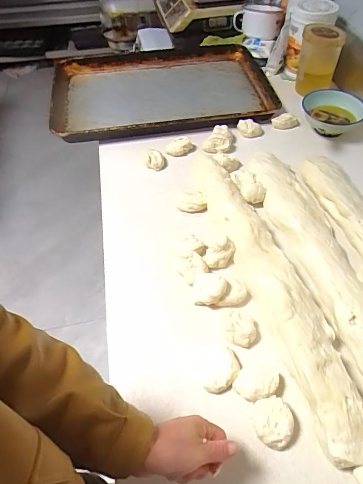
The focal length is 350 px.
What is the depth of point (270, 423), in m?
0.471
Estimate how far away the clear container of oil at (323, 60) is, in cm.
99.1
